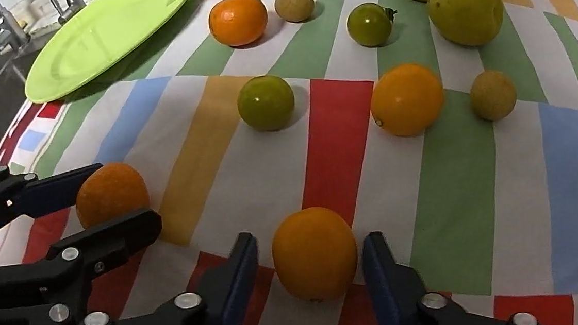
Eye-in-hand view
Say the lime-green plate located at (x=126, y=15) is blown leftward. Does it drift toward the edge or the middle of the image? The edge.
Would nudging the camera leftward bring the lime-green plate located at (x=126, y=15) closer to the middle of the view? Yes.
